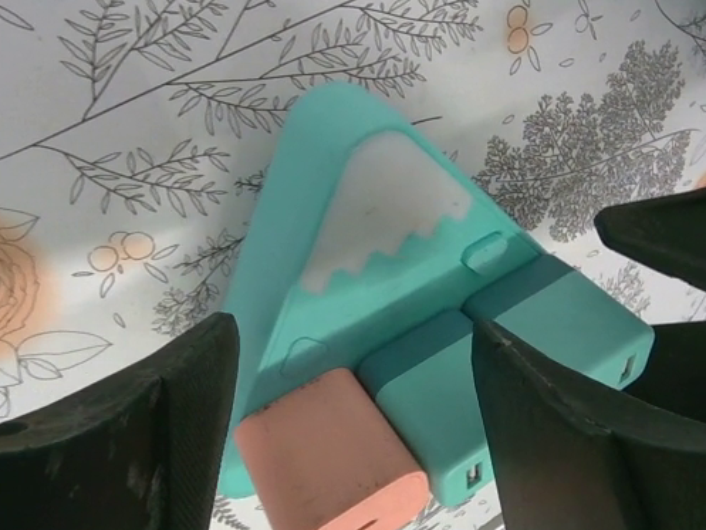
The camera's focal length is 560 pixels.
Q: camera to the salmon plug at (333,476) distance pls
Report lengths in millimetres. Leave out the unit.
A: 147
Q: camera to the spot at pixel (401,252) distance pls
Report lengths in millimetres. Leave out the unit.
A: 159
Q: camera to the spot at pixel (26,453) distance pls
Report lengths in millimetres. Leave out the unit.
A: 57
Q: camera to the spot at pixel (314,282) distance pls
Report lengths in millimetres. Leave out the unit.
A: 149
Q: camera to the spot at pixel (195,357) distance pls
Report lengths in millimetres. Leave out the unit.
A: 111
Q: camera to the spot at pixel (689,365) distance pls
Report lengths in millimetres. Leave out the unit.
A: 193
